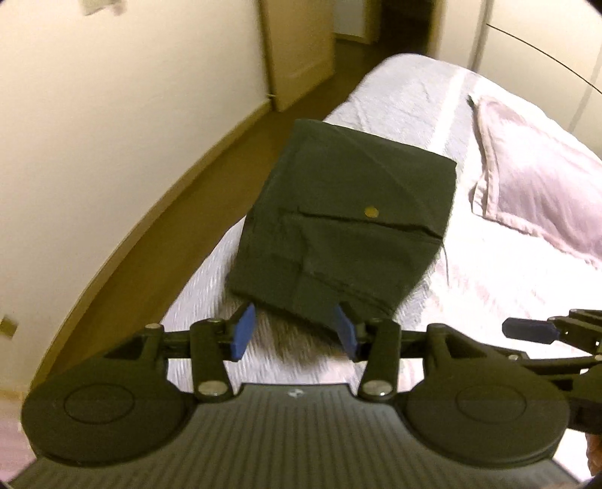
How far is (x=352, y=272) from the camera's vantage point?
281 millimetres

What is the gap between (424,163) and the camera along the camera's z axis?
1.112 ft

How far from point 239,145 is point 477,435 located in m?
1.67

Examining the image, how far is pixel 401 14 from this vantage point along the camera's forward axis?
1924 mm

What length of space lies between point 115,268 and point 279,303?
49.33 inches

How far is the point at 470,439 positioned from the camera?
39 millimetres

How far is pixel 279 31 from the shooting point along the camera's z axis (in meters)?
1.26

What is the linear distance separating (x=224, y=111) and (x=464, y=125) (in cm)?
120.3

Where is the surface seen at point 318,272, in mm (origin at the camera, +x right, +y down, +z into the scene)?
(20, 29, 288)

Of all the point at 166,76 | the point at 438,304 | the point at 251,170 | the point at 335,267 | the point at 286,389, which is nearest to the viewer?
the point at 286,389

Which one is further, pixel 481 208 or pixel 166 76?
pixel 166 76

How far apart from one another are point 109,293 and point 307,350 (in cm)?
122.3

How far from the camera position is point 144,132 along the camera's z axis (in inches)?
39.56

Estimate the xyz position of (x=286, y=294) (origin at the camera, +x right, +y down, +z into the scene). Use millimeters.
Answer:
(-12, 52, 290)

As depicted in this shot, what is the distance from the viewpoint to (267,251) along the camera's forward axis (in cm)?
31.0

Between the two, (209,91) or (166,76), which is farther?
(209,91)

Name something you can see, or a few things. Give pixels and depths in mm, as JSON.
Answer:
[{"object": "brown floor", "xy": [169, 211], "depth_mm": 1329}, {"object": "cream wall", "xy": [113, 94], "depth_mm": 779}]

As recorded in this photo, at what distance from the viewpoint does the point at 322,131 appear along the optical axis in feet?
1.27
